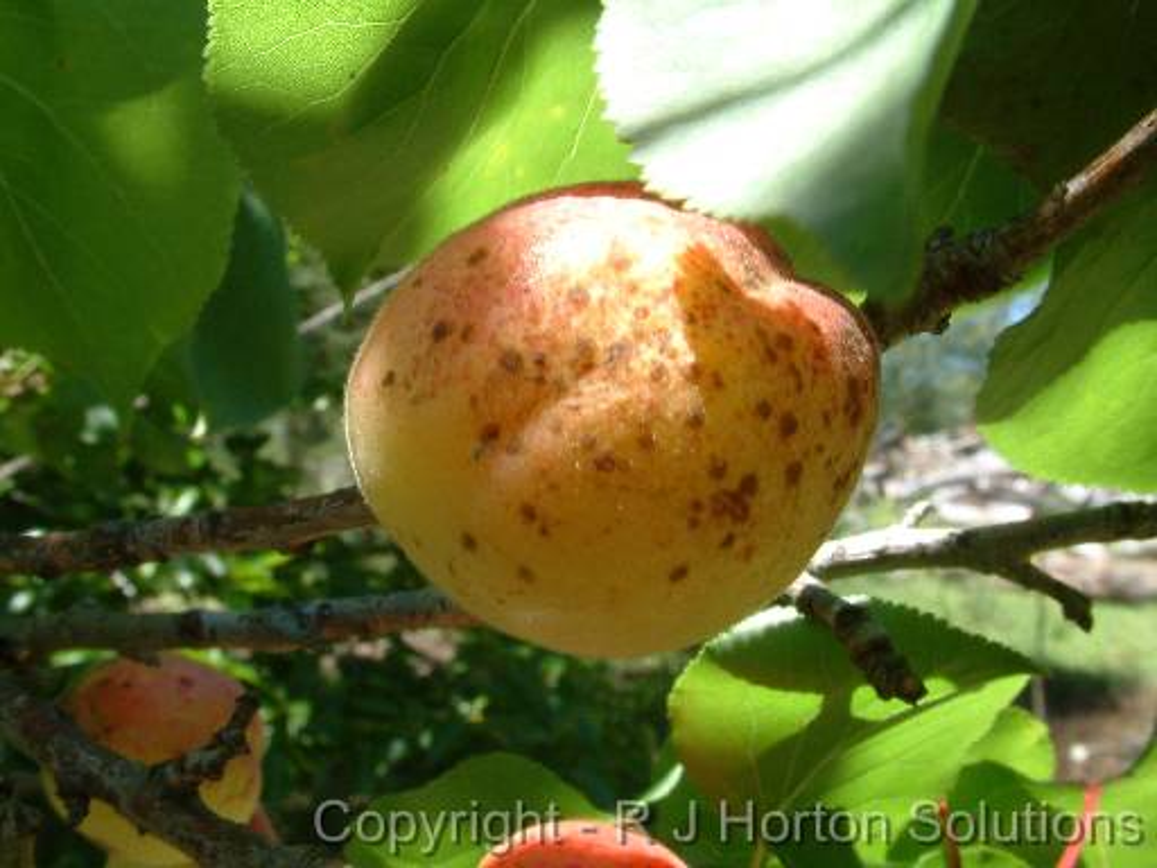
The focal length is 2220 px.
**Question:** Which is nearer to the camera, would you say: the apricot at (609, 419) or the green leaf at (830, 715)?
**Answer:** That's the apricot.

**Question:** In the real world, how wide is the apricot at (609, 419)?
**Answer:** About 4.6 centimeters across.

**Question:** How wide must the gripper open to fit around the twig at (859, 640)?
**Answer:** Just about 0.4 centimeters.

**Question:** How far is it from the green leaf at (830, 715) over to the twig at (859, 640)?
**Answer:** Somewhere around 4.2 centimeters.

